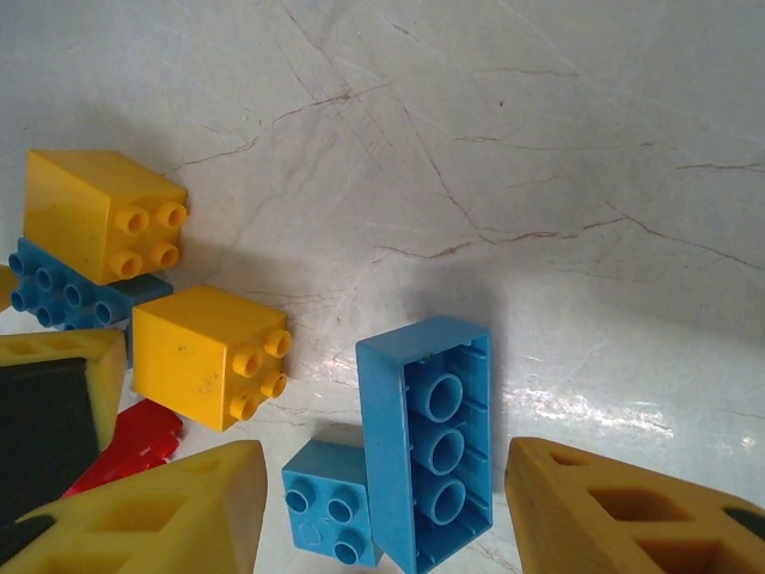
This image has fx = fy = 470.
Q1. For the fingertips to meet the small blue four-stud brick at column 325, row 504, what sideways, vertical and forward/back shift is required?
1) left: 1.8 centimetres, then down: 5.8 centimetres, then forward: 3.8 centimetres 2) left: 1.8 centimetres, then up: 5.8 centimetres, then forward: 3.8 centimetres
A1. 1

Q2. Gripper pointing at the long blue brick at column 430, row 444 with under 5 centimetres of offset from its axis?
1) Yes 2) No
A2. 1

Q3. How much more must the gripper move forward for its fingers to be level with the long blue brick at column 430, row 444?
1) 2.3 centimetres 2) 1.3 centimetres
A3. 1

